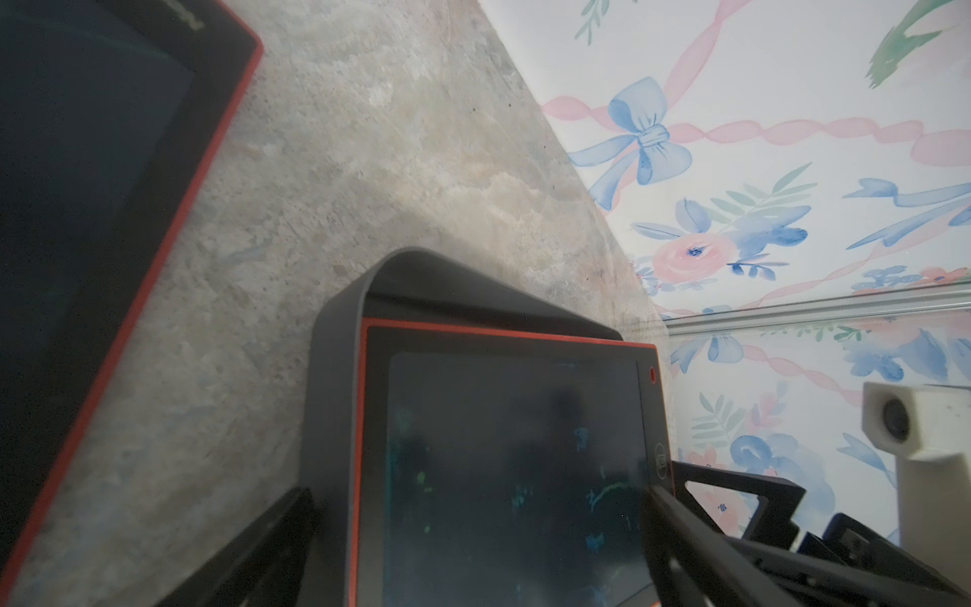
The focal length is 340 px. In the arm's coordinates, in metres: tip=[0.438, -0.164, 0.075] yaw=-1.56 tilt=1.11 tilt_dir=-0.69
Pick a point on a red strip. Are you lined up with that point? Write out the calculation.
Red strip: pixel (99, 384)
Where the gripper would land if lowered vertically: (372, 481)
Gap right in the image ~ -0.075 m
Gap up in the image ~ 0.028 m
Image right, in the arm's axes = (cos(yaw), sin(yaw)) = (cos(-1.56), sin(-1.56)) = (0.011, -1.000)
Image up, in the arm's axes = (-sin(yaw), cos(yaw)) = (1.000, 0.011)
Move = gap right * image right + gap up * image up = -0.075 * (0.011, -1.000) + 0.028 * (1.000, 0.011) = (0.027, 0.075) m
New position = tip + move = (0.438, -0.164) + (0.027, 0.075) = (0.465, -0.089) m
Distance to move = sqrt(0.027**2 + 0.075**2) = 0.080 m
Lined up (within 0.02 m)? 0.080 >= 0.02, so no
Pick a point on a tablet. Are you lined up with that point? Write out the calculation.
Tablet: pixel (123, 83)
Where the gripper would land if lowered vertically: (372, 481)
Gap right in the image ~ -0.086 m
Gap up in the image ~ 0.102 m
Image right, in the arm's axes = (cos(yaw), sin(yaw)) = (cos(-1.56), sin(-1.56)) = (0.011, -1.000)
Image up, in the arm's axes = (-sin(yaw), cos(yaw)) = (1.000, 0.011)
Move = gap right * image right + gap up * image up = -0.086 * (0.011, -1.000) + 0.102 * (1.000, 0.011) = (0.101, 0.087) m
New position = tip + move = (0.438, -0.164) + (0.101, 0.087) = (0.539, -0.077) m
Distance to move = sqrt(0.101**2 + 0.087**2) = 0.133 m
Lined up (within 0.02 m)? 0.133 >= 0.02, so no
